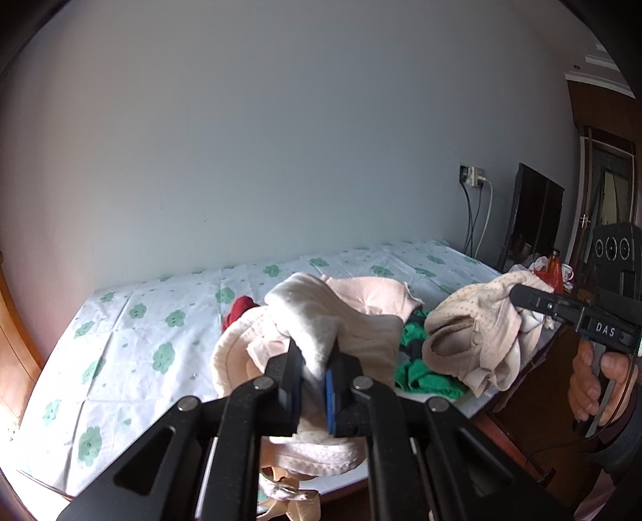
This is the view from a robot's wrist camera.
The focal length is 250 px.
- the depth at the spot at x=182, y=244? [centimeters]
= 56.9
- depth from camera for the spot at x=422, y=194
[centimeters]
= 75.6
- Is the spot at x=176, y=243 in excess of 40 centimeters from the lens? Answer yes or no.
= yes
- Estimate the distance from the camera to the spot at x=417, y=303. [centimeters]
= 33.7
